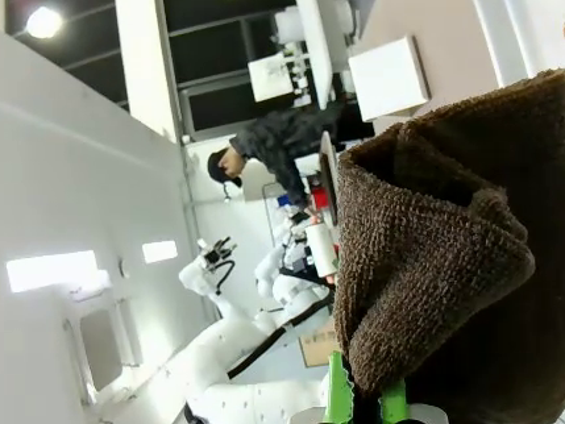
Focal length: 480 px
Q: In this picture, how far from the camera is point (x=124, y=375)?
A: 3.43 meters
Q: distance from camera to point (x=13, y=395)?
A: 2.08 meters
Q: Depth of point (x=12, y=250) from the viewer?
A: 2.45 meters
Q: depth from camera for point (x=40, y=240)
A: 2.79 meters
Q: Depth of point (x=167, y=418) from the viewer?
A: 3.96 meters
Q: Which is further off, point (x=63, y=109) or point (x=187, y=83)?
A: Point (x=187, y=83)
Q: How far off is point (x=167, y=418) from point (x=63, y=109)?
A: 2.81 meters
